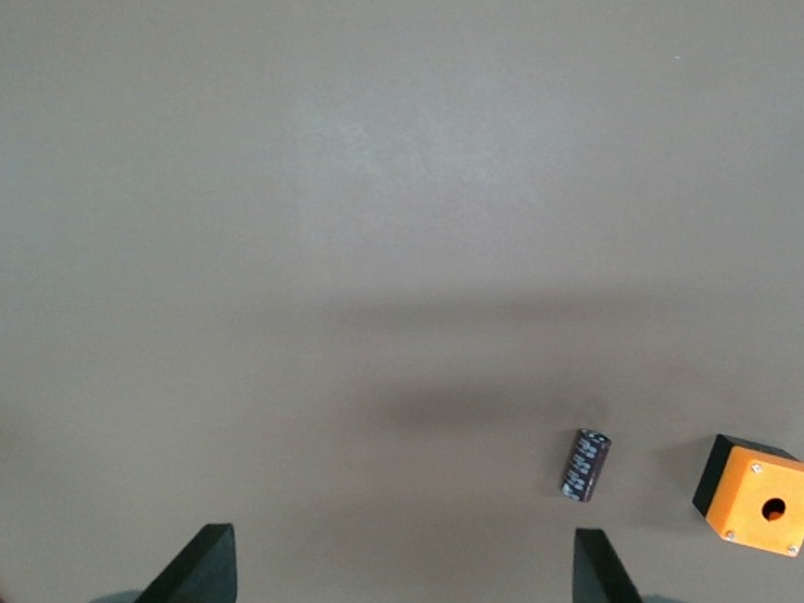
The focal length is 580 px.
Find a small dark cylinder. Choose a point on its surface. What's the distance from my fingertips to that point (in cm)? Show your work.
Where the fingertips would meet: at (410, 542), depth ≈ 16.4 cm
Small dark cylinder: at (586, 464), depth ≈ 52.4 cm
Forward = object depth - fingertip depth = 52.4 - 16.4 = 36.0 cm
Right of the fingertips ≈ 13.7 cm
Down from the fingertips ≈ 6.1 cm
Distance = √(forward² + right² + down²) = √(36.0² + 13.7² + 6.1²) = 39.0 cm
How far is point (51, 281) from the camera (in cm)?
52.0
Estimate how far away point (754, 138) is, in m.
0.496
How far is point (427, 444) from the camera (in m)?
0.551
